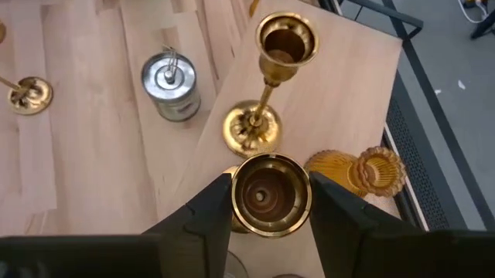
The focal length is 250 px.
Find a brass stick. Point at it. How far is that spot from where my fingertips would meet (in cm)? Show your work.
Where the fingertips would meet: at (269, 183), depth ~ 10.9 cm
Brass stick: at (271, 193), depth ~ 11.2 cm
Ahead = object depth - fingertip depth = 11.2 - 10.9 = 0.3 cm
Right of the fingertips ~ 0.1 cm
Down from the fingertips ~ 0.5 cm
Total distance = sqrt(ahead**2 + right**2 + down**2) = sqrt(0.3**2 + 0.1**2 + 0.5**2) = 0.6 cm
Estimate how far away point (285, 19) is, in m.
0.13
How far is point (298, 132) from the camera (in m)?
0.29
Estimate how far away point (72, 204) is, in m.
0.38
